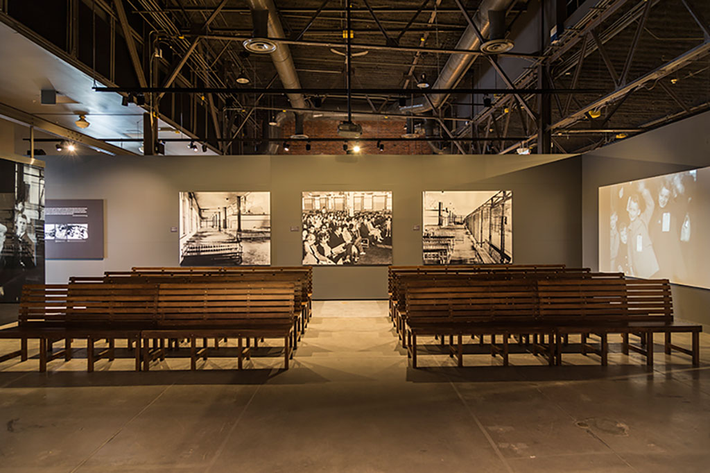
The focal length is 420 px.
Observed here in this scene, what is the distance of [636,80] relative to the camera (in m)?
6.82

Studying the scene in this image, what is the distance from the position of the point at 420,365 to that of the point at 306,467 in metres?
2.36

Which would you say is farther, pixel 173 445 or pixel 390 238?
pixel 390 238

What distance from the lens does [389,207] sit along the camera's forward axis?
9695 mm

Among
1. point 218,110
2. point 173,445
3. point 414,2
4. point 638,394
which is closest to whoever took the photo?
point 173,445

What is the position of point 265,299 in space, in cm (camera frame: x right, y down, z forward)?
(-105, 74, 492)

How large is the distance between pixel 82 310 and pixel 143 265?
16.2ft

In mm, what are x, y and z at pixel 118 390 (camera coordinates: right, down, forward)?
(-2249, 1463, 3979)

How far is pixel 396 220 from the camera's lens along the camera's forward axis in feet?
31.9

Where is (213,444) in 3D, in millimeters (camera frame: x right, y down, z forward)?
(-982, 1445, 2906)

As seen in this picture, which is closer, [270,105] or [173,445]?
[173,445]

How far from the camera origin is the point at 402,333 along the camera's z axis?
5.70m

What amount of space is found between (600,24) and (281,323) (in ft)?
25.7

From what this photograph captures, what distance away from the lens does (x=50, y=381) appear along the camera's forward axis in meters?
4.22

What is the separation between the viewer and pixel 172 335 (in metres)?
4.50

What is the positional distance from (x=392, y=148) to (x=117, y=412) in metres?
17.3

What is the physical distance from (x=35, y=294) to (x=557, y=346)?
6124 millimetres

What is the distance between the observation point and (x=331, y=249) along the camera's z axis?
9.65 m

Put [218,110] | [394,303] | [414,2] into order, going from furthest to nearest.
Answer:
[218,110] > [414,2] > [394,303]

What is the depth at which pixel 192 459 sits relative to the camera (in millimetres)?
2707

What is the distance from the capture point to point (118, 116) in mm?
9367

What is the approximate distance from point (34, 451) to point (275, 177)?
24.3 ft

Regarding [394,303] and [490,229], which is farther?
[490,229]
